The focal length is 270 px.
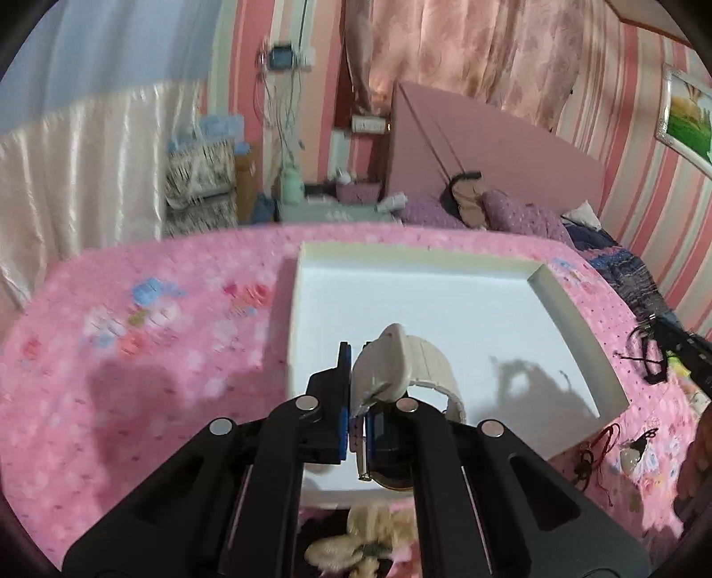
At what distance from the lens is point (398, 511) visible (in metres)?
0.127

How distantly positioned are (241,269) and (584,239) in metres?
1.767

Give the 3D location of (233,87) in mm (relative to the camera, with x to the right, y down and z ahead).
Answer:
(-484, -776, 805)

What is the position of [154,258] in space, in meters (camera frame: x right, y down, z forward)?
(-0.247, -0.031, 0.269)

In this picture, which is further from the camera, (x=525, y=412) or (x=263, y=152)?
(x=263, y=152)

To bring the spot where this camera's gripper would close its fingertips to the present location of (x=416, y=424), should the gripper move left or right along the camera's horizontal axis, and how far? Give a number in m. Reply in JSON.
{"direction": "right", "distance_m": 0.017}

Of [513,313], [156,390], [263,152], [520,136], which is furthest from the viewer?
[520,136]

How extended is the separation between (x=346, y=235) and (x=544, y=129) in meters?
1.682

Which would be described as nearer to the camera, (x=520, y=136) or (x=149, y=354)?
(x=149, y=354)

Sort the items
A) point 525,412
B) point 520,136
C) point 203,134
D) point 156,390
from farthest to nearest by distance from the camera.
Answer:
point 520,136 → point 203,134 → point 525,412 → point 156,390

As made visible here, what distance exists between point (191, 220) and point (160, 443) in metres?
0.695

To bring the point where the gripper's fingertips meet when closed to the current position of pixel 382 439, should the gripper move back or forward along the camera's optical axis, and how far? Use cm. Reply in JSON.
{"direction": "back", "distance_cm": 6.3}

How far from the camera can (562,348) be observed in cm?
25.3

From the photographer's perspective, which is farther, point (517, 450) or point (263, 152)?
point (263, 152)

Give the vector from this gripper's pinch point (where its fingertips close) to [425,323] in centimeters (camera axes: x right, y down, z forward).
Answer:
(6.8, 0.4, 13.3)

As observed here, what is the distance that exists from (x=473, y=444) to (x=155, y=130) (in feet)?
2.274

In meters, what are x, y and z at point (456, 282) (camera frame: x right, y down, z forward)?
(0.121, -0.001, 0.315)

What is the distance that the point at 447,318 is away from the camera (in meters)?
0.271

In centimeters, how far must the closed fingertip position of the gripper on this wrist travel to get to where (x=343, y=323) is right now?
12.1

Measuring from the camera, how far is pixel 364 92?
0.931 metres

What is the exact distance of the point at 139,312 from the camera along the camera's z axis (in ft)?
0.679

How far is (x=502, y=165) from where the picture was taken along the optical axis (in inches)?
46.56

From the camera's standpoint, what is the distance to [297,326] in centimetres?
23.1

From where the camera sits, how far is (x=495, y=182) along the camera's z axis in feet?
4.004

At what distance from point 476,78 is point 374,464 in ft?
4.824

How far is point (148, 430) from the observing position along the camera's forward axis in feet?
0.451

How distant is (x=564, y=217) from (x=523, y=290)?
5.453 ft
